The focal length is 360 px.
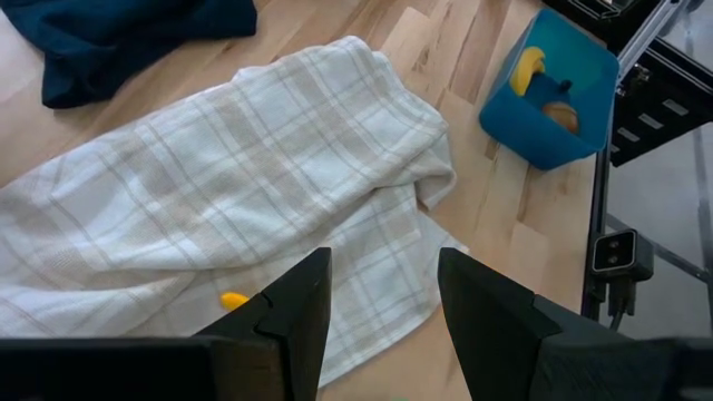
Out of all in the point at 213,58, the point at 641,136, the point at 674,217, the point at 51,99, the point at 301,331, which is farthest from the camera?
the point at 674,217

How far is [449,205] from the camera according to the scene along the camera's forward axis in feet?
1.22

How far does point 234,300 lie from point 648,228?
2174mm

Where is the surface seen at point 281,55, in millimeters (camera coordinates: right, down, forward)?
(-81, -156, 378)

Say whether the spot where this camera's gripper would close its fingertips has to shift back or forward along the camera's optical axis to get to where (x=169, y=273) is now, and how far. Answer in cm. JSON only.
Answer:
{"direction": "forward", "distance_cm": 13.0}

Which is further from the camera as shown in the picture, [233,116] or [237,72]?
[237,72]

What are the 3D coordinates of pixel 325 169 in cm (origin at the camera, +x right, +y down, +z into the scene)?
(-2.9, -3.0, 32.2)

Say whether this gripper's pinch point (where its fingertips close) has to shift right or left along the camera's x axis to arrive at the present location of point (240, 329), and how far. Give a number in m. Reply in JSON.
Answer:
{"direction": "left", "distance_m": 0.030}

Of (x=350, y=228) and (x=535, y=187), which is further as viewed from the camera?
(x=535, y=187)

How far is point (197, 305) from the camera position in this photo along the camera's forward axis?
252mm

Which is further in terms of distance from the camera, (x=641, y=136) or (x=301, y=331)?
(x=641, y=136)

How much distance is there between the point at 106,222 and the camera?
0.806 ft

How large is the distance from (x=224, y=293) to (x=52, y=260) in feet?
0.34

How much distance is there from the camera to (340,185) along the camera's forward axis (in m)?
0.32

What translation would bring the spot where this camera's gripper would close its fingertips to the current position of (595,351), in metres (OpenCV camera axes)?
(0.021, 0.000, -0.063)

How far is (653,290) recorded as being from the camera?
1.62 metres

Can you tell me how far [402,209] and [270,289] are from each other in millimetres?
263

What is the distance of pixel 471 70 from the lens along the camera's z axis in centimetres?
46.7

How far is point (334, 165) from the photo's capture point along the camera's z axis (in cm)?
32.7

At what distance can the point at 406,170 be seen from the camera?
0.34 metres

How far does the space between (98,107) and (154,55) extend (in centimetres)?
6.9

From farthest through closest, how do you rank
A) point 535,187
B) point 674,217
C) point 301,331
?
1. point 674,217
2. point 535,187
3. point 301,331

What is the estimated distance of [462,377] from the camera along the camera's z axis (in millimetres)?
304

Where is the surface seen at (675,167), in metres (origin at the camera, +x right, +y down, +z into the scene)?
(1.844, -0.209, 2.078)

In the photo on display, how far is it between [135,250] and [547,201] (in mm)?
410

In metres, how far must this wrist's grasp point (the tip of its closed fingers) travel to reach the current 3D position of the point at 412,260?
0.21

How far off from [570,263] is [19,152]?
0.51 meters
